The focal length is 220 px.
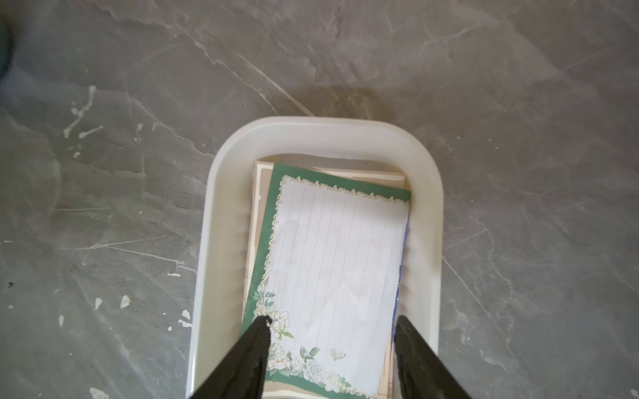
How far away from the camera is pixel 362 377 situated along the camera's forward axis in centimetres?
18.8

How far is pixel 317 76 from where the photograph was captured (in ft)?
0.77

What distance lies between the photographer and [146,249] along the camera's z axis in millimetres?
232

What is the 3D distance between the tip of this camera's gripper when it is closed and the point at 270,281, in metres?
0.12

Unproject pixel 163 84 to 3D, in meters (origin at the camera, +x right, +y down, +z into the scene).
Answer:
(-0.178, -0.119, 0.245)

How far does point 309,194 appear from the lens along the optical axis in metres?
0.20

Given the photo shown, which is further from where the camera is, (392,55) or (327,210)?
(392,55)

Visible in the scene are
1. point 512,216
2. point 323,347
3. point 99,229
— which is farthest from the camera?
point 99,229

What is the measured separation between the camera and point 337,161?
21.3 centimetres

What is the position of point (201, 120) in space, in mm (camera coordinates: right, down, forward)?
(-133, -80, 239)

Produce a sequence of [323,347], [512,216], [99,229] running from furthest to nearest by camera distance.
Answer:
1. [99,229]
2. [512,216]
3. [323,347]

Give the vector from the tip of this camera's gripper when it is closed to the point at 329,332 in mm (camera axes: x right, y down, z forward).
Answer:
(2, 54, 96)

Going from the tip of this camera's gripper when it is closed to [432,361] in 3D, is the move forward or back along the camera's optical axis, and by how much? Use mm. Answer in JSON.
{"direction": "back", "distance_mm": 27}

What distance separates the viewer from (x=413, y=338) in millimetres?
78

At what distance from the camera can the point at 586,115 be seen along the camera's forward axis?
215 millimetres

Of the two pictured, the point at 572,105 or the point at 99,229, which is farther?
the point at 99,229

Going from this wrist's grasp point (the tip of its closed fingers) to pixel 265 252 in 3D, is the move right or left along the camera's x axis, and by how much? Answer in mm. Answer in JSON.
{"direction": "left", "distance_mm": 55}

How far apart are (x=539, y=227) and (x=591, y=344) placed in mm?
105

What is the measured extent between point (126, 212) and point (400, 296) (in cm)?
28.4

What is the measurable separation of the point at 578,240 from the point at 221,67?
1.267ft

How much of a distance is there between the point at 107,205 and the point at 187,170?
0.308 ft

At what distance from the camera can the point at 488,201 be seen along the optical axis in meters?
0.21

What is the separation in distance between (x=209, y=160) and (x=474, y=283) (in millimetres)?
284

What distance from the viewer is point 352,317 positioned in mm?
192

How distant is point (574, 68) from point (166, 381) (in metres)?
0.49

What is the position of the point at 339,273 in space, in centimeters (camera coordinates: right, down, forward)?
(1.2, 5.8, 19.4)

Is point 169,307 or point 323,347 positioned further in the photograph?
point 169,307
